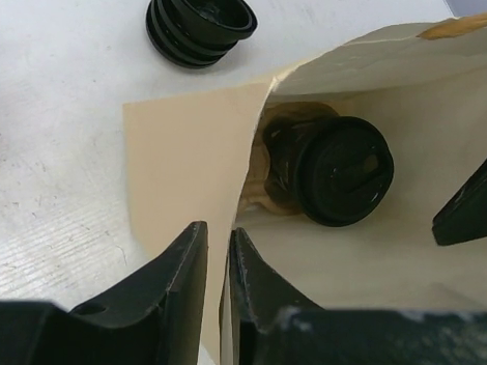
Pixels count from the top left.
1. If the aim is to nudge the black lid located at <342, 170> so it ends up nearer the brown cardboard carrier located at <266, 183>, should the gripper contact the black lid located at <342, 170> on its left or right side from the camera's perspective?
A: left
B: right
B: right
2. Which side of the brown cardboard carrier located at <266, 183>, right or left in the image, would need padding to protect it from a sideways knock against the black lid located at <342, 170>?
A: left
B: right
B: right
